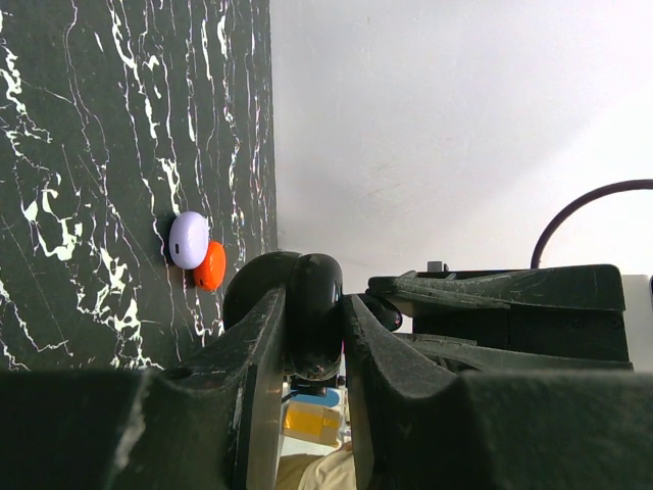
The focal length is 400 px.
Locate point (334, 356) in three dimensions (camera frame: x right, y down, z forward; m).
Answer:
(0.005, 0.038, 0.139)

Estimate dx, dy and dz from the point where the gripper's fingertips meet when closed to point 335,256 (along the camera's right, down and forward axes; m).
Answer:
(0.035, 0.000, 0.700)

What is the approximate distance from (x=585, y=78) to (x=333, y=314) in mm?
717

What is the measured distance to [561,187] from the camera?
719 millimetres

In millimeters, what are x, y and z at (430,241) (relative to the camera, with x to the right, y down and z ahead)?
(222, -13, 804)

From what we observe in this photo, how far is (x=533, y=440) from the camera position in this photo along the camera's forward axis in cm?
3.1

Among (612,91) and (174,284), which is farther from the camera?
(612,91)

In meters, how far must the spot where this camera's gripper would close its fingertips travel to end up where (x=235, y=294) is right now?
0.033

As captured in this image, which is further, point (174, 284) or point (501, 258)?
point (501, 258)

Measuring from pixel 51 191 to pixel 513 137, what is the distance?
702 mm

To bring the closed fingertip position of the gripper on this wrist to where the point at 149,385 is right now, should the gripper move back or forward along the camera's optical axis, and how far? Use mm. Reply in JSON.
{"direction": "back", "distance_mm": 112}

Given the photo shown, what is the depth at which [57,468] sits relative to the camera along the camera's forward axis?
2.9 cm

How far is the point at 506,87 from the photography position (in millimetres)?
657

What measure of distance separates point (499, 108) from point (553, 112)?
8.8cm

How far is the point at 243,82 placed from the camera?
502 mm

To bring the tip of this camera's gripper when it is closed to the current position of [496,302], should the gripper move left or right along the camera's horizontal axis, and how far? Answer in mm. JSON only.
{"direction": "right", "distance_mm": 84}

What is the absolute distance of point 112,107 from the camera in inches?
9.57

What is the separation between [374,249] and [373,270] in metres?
0.050

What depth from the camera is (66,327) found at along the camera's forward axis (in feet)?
0.707

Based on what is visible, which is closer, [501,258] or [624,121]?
[624,121]

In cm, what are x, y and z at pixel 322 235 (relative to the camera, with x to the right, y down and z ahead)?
(0.8, -2.6, 82.6)

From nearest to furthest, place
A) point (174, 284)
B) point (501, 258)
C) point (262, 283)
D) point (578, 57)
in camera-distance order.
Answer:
1. point (262, 283)
2. point (174, 284)
3. point (578, 57)
4. point (501, 258)

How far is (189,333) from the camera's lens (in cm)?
38.8

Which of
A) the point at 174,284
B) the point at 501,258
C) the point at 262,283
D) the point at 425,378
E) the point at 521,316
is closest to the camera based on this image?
the point at 425,378

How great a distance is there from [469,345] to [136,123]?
0.814ft

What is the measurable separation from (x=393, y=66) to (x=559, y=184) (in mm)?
367

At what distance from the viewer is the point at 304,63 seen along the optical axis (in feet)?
2.208
